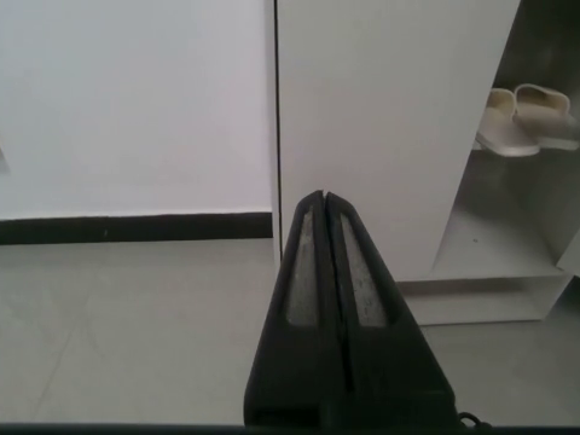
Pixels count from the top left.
Between pixel (127,311) and pixel (576,157), which is further from where the shot was taken?
pixel (127,311)
Between pixel (441,83) and pixel (563,264), which is further from where the shot was taken?
pixel (563,264)
Between pixel (126,178) and pixel (322,94), which is further from where the shot was taken?
pixel (126,178)
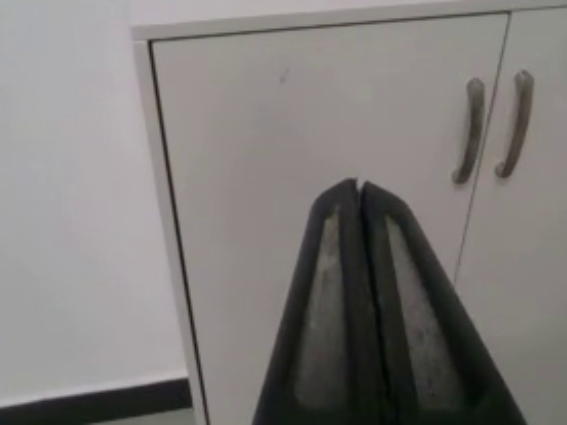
Between pixel (115,193) and pixel (273,299), which is further from where the shot was taken?
pixel (115,193)
Between pixel (434,150) and pixel (154,17), which is further from where the shot was taken?
pixel (434,150)
Between pixel (490,189) and pixel (271,80), which is further from where the shot was taken?
pixel (490,189)
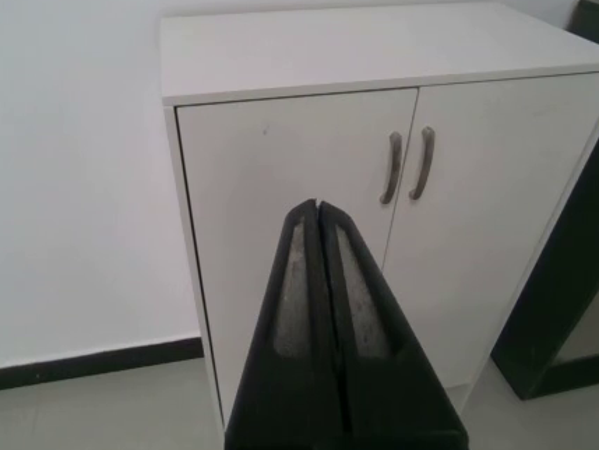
Between pixel (369,76) and pixel (166,418), which is further from where the shot was taken?
pixel (166,418)
Between pixel (360,136) and pixel (203,313), which is further from where the shot was taken?
pixel (203,313)
Between pixel (191,250) and pixel (13,316), which is further from where the shot was taken?
pixel (13,316)
